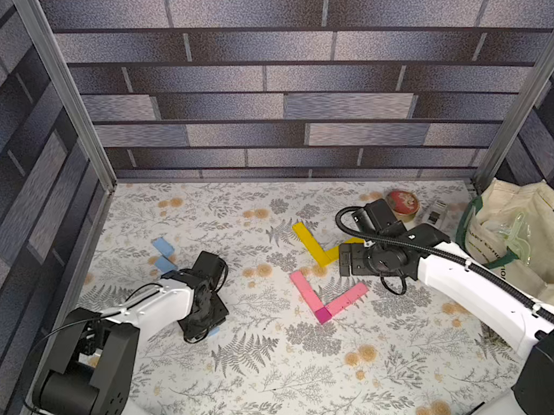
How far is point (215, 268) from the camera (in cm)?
79.0
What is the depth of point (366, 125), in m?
1.126
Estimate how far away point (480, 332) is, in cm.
91.6
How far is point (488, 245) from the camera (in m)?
0.874
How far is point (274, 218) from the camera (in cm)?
114.7
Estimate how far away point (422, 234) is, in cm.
60.6
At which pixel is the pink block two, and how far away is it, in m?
(339, 304), 0.961 m
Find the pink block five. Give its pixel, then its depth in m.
(301, 283), 1.004 m
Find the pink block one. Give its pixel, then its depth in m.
(354, 293), 0.980 m
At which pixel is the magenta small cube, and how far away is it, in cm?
(323, 314), 94.2 cm
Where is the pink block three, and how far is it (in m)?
(311, 297), 0.971 m
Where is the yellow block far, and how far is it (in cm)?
(304, 234), 109.7 cm
